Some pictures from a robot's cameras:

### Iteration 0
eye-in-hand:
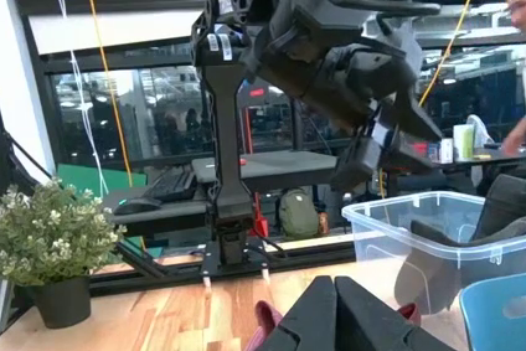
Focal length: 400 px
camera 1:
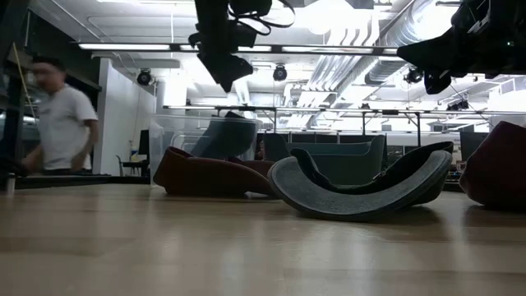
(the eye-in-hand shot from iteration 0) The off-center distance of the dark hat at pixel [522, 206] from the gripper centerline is 24.8 cm to the right.

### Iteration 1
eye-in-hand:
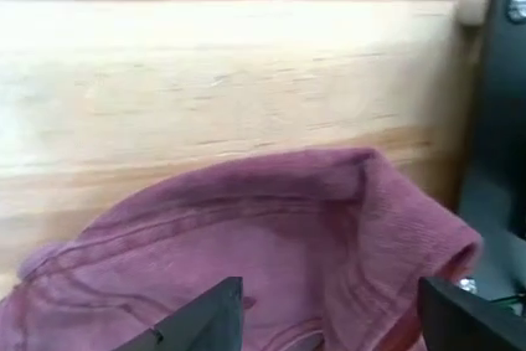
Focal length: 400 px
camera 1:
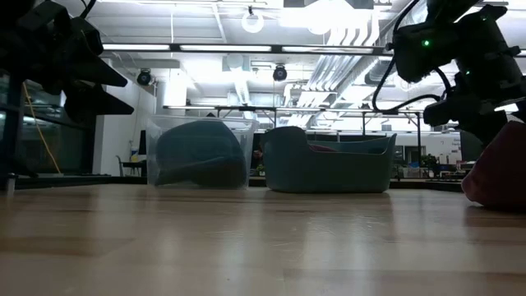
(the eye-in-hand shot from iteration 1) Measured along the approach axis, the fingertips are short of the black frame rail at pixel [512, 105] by 5.2 cm.
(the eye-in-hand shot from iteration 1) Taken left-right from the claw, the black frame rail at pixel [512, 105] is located 6.5 cm to the right.
